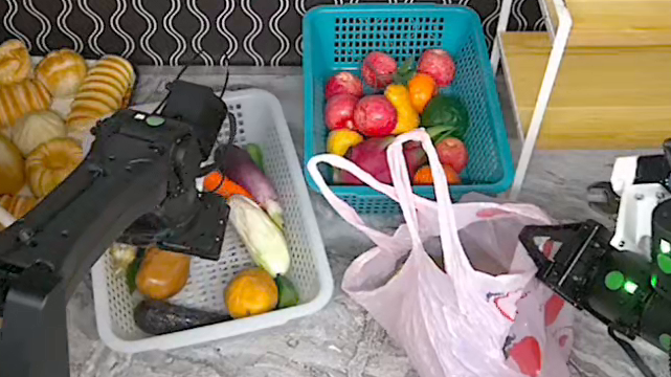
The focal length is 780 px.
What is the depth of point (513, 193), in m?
1.002
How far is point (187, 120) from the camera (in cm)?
75.5
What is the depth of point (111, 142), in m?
0.657
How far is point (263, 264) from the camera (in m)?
0.974
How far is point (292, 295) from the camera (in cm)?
94.0
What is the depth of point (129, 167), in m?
0.628
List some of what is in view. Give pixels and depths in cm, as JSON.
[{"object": "small white bun", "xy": [31, 130], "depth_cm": 109.1}, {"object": "white wooden two-tier shelf", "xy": [616, 35], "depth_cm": 80.5}, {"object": "twisted bun", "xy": [2, 63], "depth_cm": 118.0}]
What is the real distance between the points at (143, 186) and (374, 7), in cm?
64.2
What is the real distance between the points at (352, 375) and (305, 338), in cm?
7.1
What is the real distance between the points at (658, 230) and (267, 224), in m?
0.539
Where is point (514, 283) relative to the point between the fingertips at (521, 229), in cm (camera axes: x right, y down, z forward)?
-1.7, 4.4, -3.6
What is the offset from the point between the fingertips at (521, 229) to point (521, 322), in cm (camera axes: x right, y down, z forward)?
1.2, 9.6, 4.4
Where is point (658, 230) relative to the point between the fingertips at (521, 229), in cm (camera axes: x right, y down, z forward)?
4.2, -1.8, -19.3
